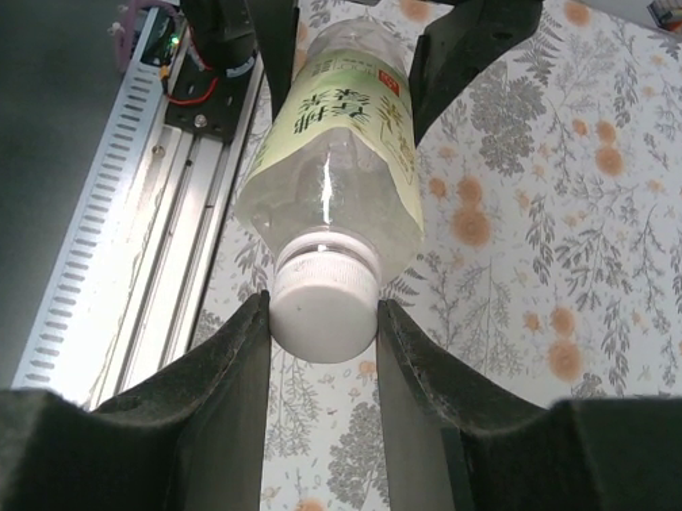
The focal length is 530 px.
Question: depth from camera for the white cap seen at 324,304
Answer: 13.5 cm, roughly.

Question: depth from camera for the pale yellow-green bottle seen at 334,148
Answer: 16.7 cm, roughly.

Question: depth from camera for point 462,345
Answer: 54.5 cm, roughly.

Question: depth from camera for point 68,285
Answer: 46.4 cm, roughly.

